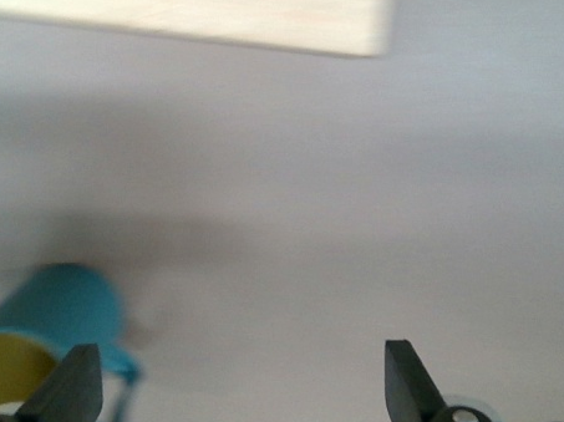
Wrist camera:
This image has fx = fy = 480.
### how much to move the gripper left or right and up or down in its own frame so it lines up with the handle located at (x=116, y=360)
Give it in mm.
It's 101mm left and 92mm down in the gripper's frame.

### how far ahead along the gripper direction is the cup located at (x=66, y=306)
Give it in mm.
I'd say 124mm.

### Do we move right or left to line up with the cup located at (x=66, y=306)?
Hmm, left.

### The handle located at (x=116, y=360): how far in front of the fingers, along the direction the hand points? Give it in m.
About 0.168m along the axis.

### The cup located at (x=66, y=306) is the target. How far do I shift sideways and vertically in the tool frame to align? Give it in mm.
The sideways and vertical offset from the gripper's axis to the cup located at (x=66, y=306) is 115mm left and 34mm down.

